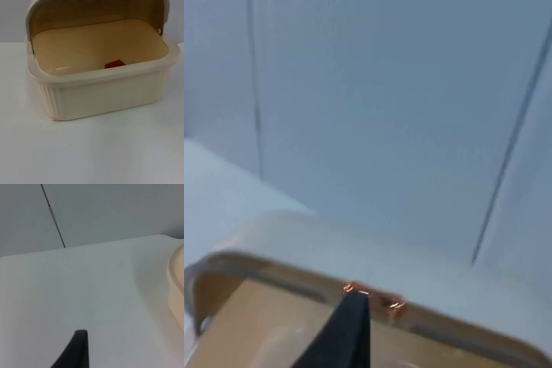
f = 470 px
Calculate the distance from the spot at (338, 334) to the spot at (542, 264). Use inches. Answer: 19.8 inches
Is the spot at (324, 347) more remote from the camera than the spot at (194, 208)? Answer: No
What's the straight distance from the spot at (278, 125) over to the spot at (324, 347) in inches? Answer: 26.3 inches
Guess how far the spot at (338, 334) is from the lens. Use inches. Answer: 3.6 inches
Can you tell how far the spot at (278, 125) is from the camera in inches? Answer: 28.7 inches
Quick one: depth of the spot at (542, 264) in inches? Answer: 21.4 inches
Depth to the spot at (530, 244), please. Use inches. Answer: 21.3 inches
